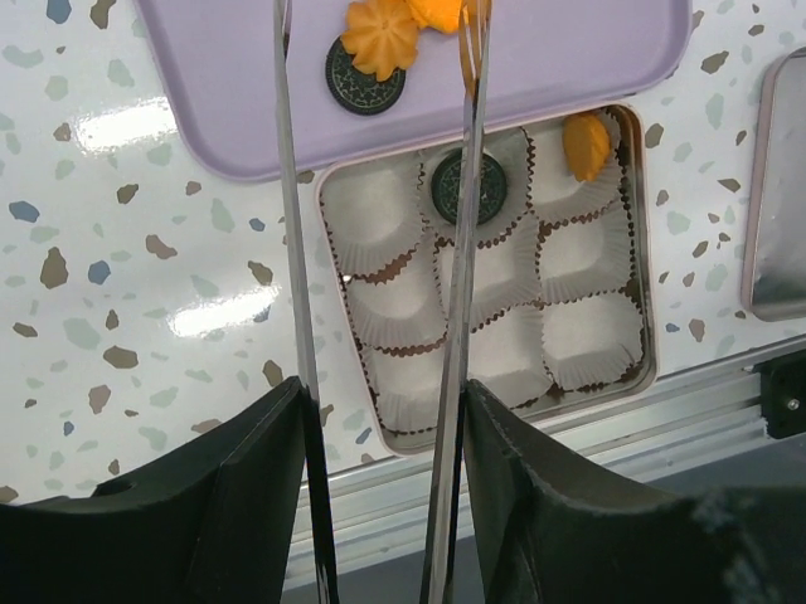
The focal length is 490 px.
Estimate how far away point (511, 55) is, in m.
0.293
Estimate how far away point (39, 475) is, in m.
0.337
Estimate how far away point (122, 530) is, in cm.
5.0
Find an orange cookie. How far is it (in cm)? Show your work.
Location: (586, 139)
Edges: (580, 113), (594, 179)
Apparent size = √((594 - 580)² + (179 - 113)²) = 67 px
Real size ≈ 3.8 cm
Distance from the camera = focal length · real size / apparent size = 490 · 3.8 / 67 = 27.8 cm
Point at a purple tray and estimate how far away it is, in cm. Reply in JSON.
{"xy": [563, 55], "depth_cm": 29.6}
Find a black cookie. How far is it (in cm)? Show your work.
Location: (357, 91)
Edges: (325, 65), (396, 100)
Apparent size = √((396 - 325)² + (100 - 65)²) = 79 px
Real size ≈ 4.3 cm
Distance from the camera = focal length · real size / apparent size = 490 · 4.3 / 79 = 26.7 cm
